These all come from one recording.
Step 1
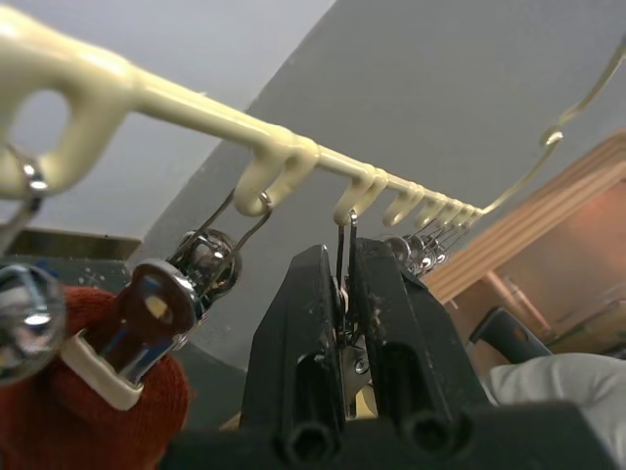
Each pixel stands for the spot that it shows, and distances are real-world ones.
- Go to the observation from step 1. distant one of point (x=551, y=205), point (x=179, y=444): point (x=551, y=205)
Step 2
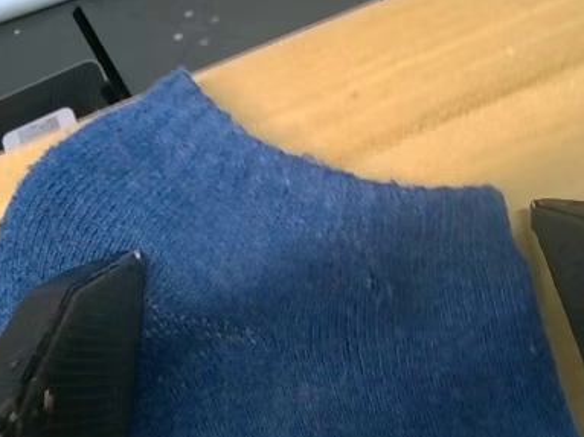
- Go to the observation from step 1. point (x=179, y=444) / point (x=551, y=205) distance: 47 centimeters
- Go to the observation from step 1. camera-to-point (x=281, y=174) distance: 9 centimeters
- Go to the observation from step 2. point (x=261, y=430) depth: 10 centimeters
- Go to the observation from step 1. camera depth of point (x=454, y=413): 5 centimeters
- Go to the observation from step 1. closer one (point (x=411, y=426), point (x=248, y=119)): point (x=411, y=426)
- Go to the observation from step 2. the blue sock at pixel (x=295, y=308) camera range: 10 centimeters
